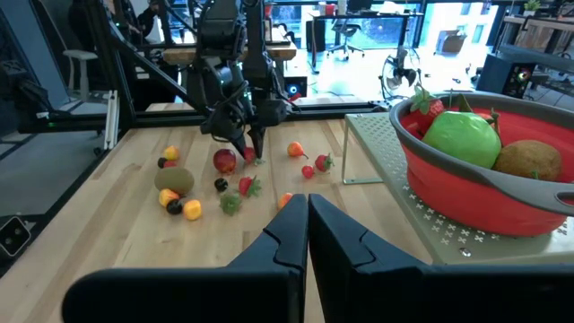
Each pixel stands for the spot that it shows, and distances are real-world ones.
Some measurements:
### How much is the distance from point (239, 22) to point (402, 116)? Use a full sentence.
A straight line from point (239, 22) to point (402, 116) would be 34.3 centimeters long.

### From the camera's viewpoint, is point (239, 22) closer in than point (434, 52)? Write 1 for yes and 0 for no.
1

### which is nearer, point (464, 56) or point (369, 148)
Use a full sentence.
Depth-wise, of point (464, 56) and point (369, 148), the nearer is point (369, 148).

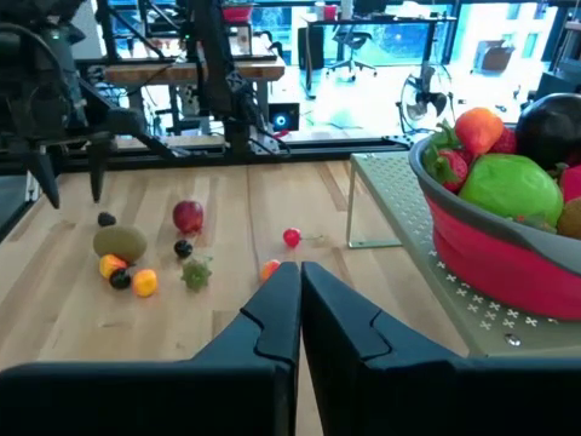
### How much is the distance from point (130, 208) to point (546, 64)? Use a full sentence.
A straight line from point (130, 208) to point (546, 64) would be 409.5 centimeters long.

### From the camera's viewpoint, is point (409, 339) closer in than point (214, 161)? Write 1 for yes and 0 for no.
1

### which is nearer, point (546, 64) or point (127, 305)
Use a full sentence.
Depth-wise, of point (546, 64) and point (127, 305), the nearer is point (127, 305).

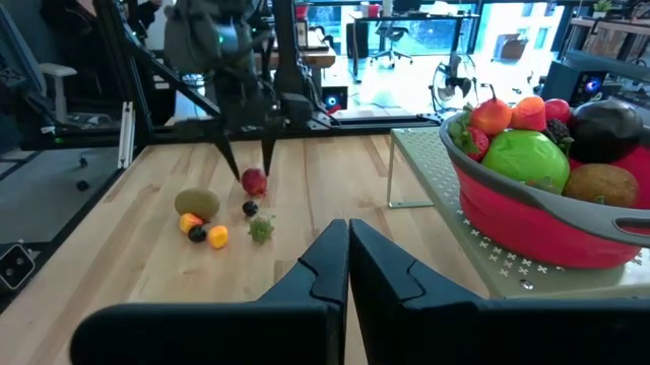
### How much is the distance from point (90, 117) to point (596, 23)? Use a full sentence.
A straight line from point (90, 117) to point (596, 23) would be 384.0 centimeters long.

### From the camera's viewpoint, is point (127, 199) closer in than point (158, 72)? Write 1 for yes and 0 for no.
1

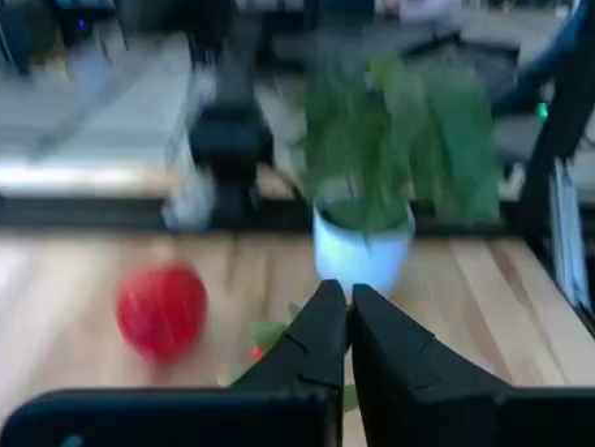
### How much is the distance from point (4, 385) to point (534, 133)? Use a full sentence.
A straight line from point (4, 385) to point (534, 133) would be 58.0 centimeters long.

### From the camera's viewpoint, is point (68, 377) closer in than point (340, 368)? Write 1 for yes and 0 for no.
0

